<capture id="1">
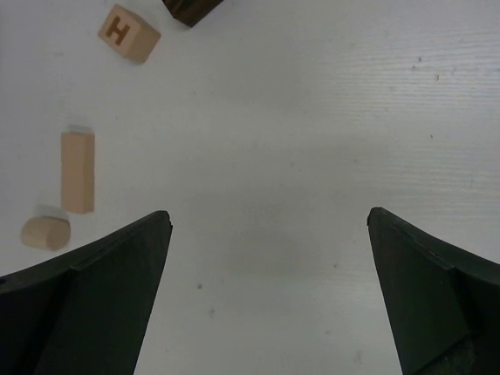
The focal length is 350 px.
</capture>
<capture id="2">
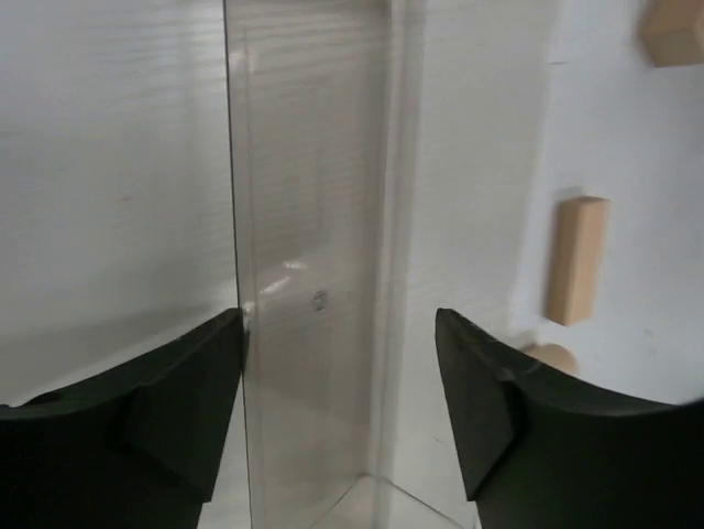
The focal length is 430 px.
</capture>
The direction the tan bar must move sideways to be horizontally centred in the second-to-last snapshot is right.
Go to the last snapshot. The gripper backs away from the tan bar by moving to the left.
